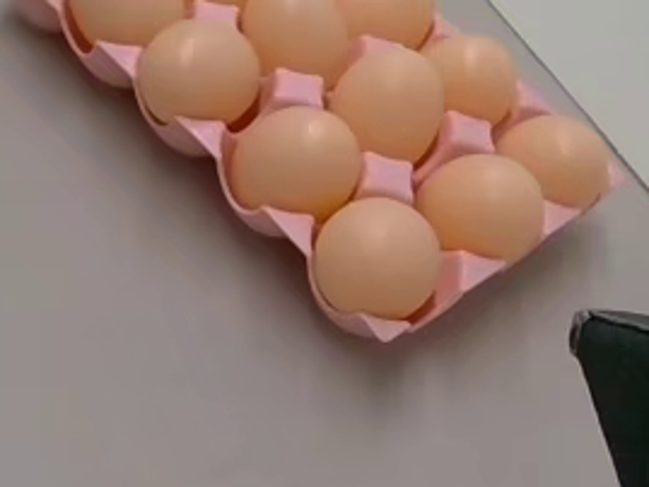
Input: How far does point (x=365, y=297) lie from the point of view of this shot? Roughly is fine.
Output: That's 28cm.
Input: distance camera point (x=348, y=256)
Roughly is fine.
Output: Point (x=348, y=256) sits about 28cm away.
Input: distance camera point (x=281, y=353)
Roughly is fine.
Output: 30cm, roughly.
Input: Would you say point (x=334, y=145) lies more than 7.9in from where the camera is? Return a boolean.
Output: true
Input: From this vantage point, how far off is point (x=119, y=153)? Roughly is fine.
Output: Its depth is about 35cm.
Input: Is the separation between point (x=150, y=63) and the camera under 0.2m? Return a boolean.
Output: false
